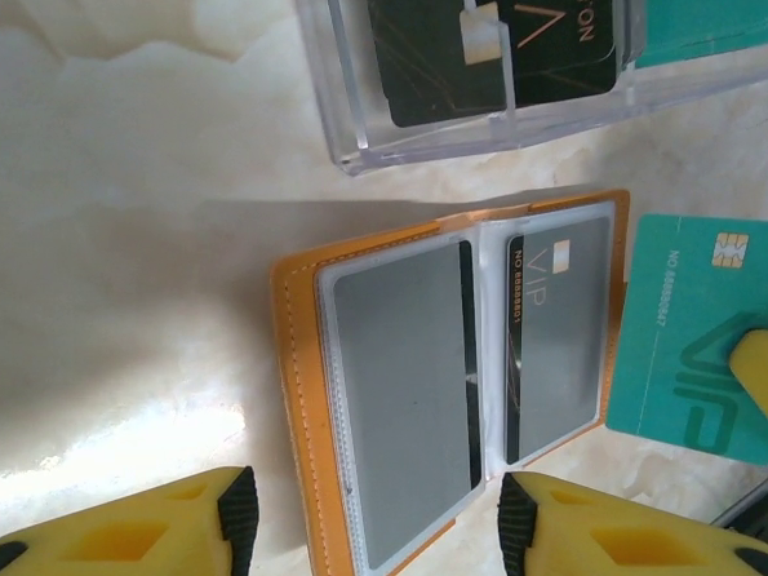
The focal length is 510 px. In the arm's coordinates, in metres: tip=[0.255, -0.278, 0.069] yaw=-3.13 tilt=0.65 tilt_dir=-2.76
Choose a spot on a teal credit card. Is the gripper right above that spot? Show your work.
Teal credit card: pixel (711, 279)
Going straight down, the gripper lands at: (291, 422)
Offset right in the picture: about 0.136 m
Offset up in the picture: about 0.026 m
Picture right, in the arm's axes = (cos(yaw), sin(yaw)) = (cos(-3.13), sin(-3.13)) = (-1.000, -0.012)
Picture up, in the arm's axes = (-sin(yaw), cos(yaw)) = (0.012, -1.000)
Move = offset right * picture right + offset up * picture up = 0.136 * (-1.000, -0.012) + 0.026 * (0.012, -1.000) = (-0.136, -0.028) m
Target = tip + move = (0.255, -0.278) + (-0.136, -0.028) = (0.119, -0.306) m
Distance to move = sqrt((-0.136)^2 + (-0.028)^2) = 0.139 m
Lined up (within 0.02 m)? 0.139 >= 0.02, so no
